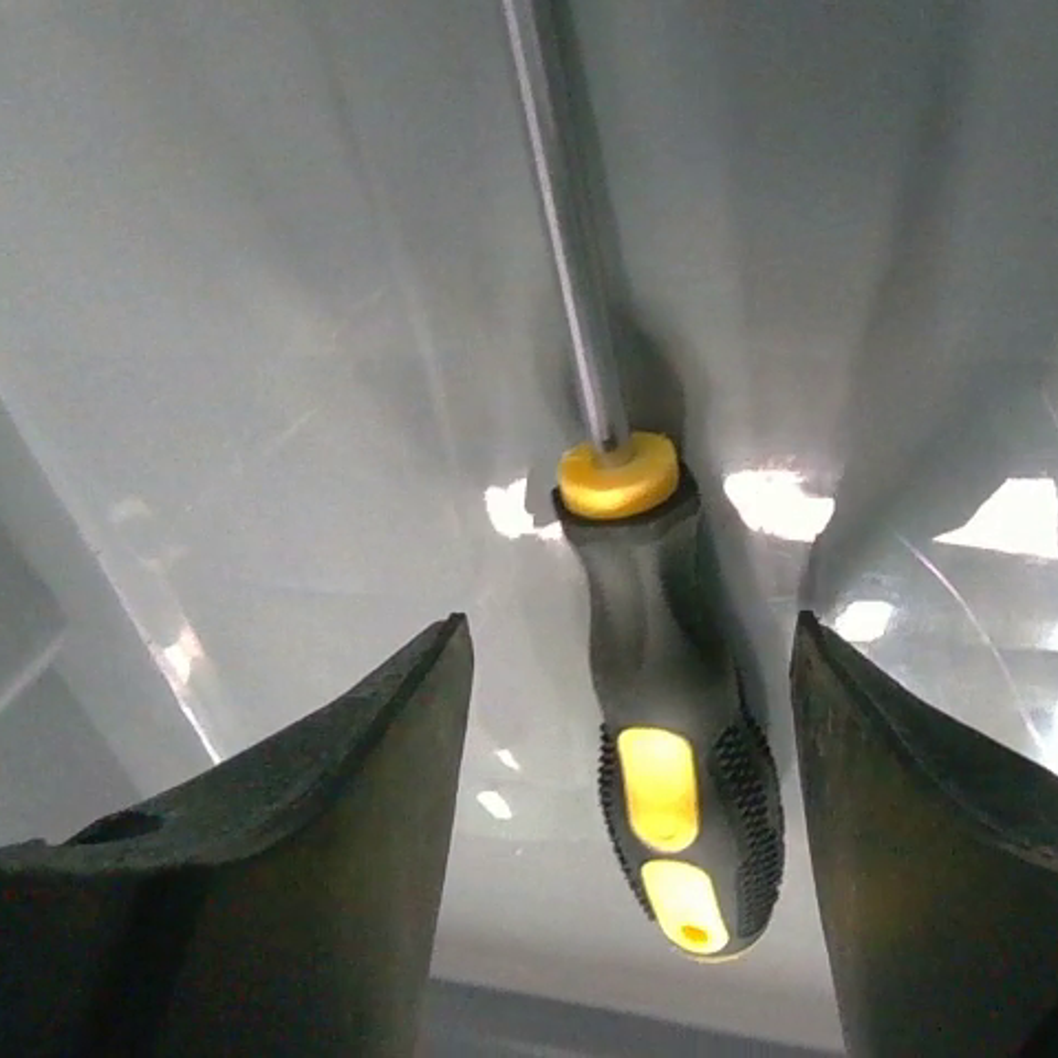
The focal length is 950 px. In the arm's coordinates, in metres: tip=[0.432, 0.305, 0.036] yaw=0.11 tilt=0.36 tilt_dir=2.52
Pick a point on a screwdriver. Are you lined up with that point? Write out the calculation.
Screwdriver: at (671, 752)
Where the gripper would land: (630, 637)
Gap right in the image ≈ 0.010 m
Gap up in the image ≈ -0.011 m
Image right, in the arm's axes = (cos(yaw), sin(yaw)) = (cos(0.11), sin(0.11)) = (0.994, 0.110)
Image up, in the arm's axes = (-sin(yaw), cos(yaw)) = (-0.110, 0.994)
Move = gap right × image right + gap up × image up = 0.010 × (0.994, 0.110) + (-0.011) × (-0.110, 0.994) = (0.011, -0.010) m
Goal = tip + move = (0.432, 0.305) + (0.011, -0.010) = (0.443, 0.295) m
Distance to move = √(0.011² + (-0.010)²) = 0.015 m
Lined up (within 0.02 m)? 0.015 < 0.02, so yes
